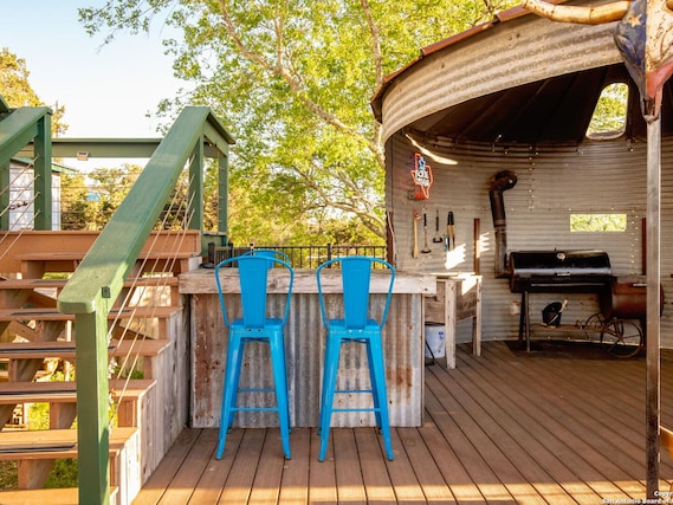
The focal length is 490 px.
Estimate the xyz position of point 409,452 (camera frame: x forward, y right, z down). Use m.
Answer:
(3.23, 0.48, 1.30)

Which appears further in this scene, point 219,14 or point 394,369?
point 219,14

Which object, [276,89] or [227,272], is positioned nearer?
[227,272]

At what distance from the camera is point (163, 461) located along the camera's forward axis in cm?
302

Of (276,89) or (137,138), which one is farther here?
(276,89)

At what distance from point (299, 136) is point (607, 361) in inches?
313

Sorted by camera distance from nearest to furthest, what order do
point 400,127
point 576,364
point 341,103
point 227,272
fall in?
point 227,272, point 400,127, point 576,364, point 341,103

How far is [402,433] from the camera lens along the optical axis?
11.7ft

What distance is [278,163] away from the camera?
43.0ft

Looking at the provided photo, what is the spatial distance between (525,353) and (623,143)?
339 centimetres

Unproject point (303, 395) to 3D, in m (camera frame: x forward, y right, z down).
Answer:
(3.68, -0.25, 1.07)

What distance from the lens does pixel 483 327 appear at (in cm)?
732

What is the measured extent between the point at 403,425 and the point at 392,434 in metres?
0.19

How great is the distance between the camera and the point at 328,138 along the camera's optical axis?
11123 mm

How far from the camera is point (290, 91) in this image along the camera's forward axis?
11649 mm

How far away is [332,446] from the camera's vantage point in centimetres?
333

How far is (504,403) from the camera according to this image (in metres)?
4.33

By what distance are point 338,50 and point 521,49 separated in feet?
25.5

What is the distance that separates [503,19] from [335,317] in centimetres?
230

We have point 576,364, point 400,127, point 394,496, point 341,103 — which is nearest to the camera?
point 394,496

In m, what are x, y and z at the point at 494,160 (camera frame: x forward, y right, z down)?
(7.38, 2.34, -1.37)

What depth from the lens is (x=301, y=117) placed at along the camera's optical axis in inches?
459

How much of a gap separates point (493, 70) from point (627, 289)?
4047mm
